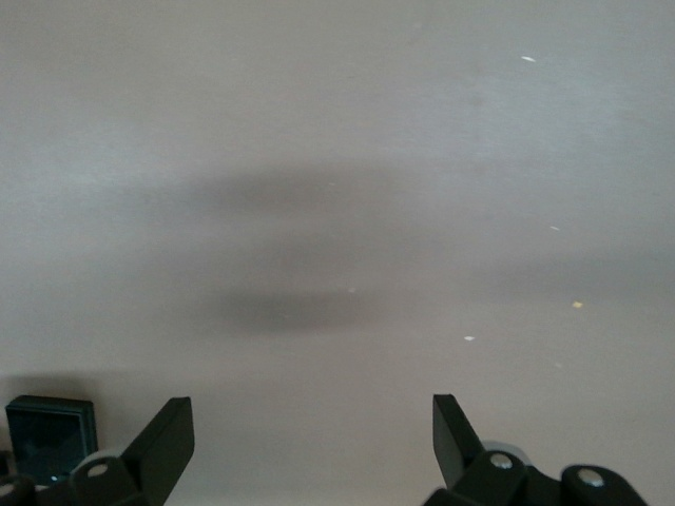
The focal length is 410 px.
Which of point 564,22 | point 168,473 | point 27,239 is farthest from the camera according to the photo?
point 27,239

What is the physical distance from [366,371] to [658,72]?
0.289m

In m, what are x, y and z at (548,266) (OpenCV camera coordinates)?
(0.152, 0.008, 0.296)

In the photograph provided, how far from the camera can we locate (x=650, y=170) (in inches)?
10.81

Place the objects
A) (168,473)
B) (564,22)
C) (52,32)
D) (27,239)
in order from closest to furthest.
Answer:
1. (168,473)
2. (564,22)
3. (52,32)
4. (27,239)

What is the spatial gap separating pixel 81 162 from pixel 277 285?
0.180m

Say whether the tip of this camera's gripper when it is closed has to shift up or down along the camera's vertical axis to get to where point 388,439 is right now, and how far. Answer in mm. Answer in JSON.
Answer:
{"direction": "down", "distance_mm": 95}

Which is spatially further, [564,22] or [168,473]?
[564,22]

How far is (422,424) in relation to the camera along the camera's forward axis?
335 millimetres

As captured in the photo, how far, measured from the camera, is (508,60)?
0.269 metres

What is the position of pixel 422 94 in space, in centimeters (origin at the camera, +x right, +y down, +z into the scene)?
(5.6, -11.0, 27.9)

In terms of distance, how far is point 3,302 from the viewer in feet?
1.149

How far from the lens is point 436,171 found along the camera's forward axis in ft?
0.949

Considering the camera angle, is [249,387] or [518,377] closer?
[518,377]

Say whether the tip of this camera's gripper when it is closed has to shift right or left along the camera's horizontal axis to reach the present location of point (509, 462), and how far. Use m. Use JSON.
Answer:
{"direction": "right", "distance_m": 0.053}

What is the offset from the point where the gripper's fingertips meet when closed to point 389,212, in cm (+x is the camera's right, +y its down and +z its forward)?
(4.7, -9.1, 13.5)

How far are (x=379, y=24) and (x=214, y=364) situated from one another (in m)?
0.288

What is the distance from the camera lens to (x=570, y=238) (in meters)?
0.290

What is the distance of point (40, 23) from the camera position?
0.294 metres

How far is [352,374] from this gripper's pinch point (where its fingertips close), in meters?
0.173

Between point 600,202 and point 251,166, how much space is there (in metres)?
0.250

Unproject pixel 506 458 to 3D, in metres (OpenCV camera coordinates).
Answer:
(0.042, 0.052, 0.103)

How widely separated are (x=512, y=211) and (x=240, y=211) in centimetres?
19.9

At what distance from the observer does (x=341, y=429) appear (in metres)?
0.344

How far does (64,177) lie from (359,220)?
0.234 meters

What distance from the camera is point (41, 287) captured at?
1.125 ft

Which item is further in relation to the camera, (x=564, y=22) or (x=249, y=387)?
(x=249, y=387)
